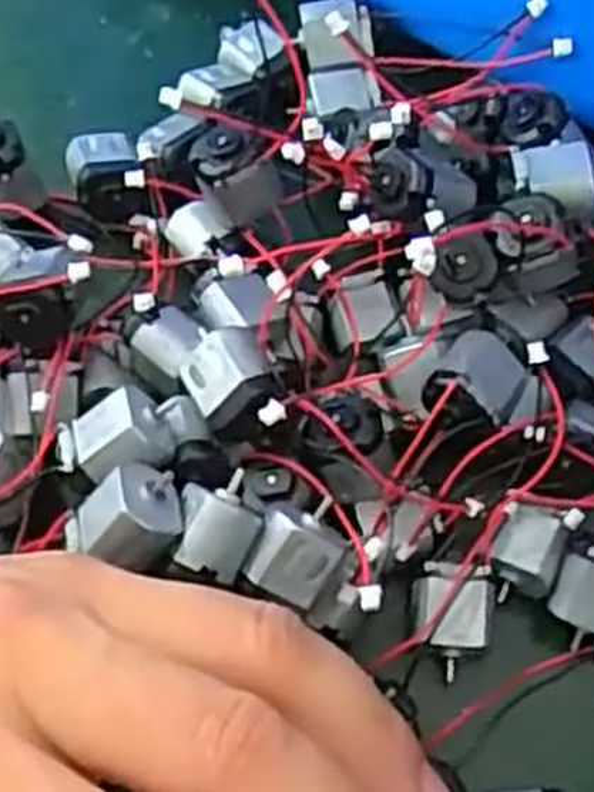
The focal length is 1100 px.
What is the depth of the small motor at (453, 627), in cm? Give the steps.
Edge pixels: (447, 562), (447, 685)
Physical size ≈ 2.9 cm
Size in the image = 685 - 562 = 123 px
Distance from the camera = focal length * physical size / size in the image = 1100 * 2.9 / 123 = 25.9 cm
